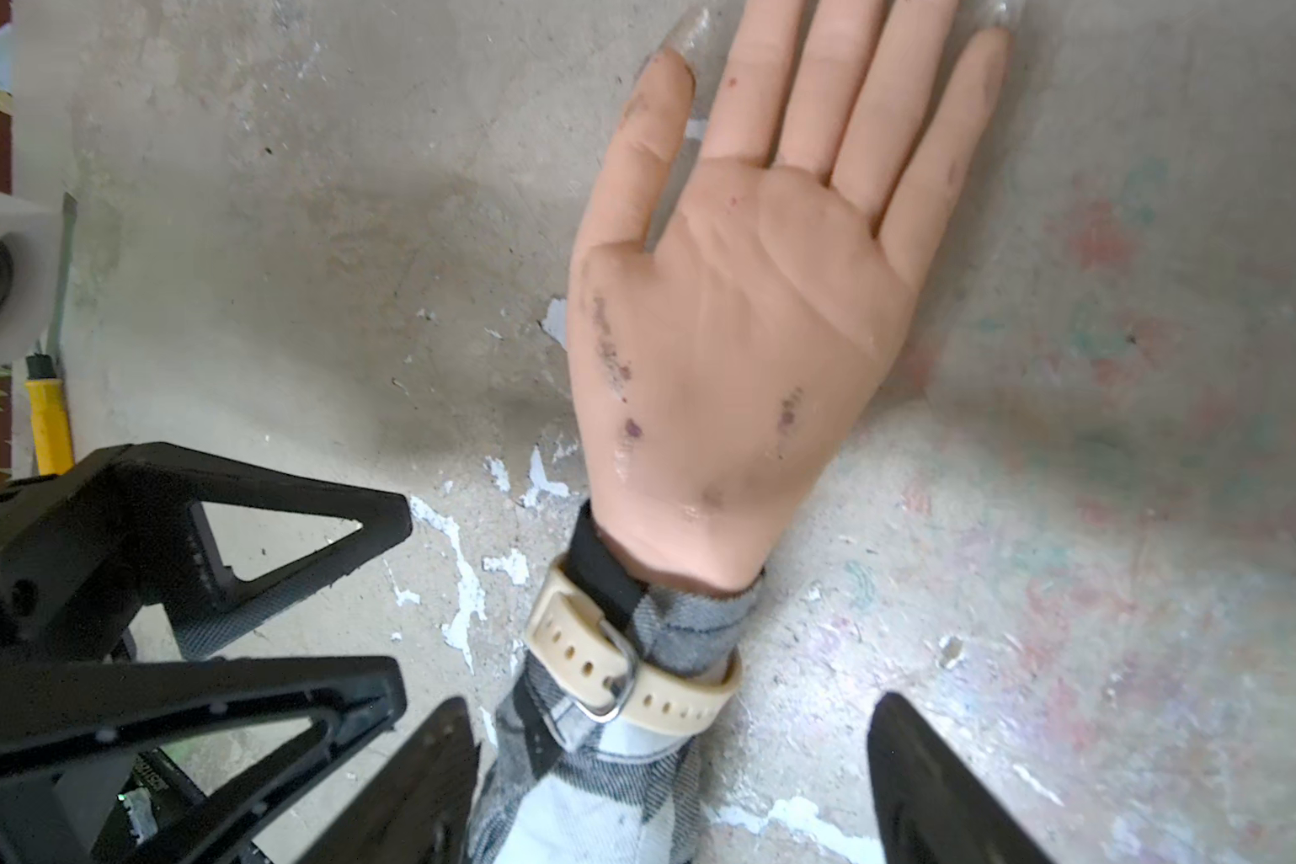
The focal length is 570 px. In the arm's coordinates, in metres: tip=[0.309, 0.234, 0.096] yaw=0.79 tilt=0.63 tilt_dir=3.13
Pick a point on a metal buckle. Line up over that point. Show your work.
Metal buckle: pixel (617, 640)
Spot straight below the gripper: (800, 575)
Gap right in the image ≈ -0.030 m
Gap up in the image ≈ -0.005 m
Image right, in the arm's axes = (cos(yaw), sin(yaw)) = (cos(0.79), sin(0.79)) = (0.704, 0.710)
Image up, in the arm's axes = (-sin(yaw), cos(yaw)) = (-0.710, 0.704)
Move = gap right × image right + gap up × image up = -0.030 × (0.704, 0.710) + (-0.005) × (-0.710, 0.704) = (-0.018, -0.025) m
New position = tip + move = (0.309, 0.234) + (-0.018, -0.025) = (0.291, 0.209) m
Distance to move = √((-0.018)² + (-0.025)²) = 0.031 m
Already lined up (within 0.02 m)? 0.031 ≥ 0.02, so no
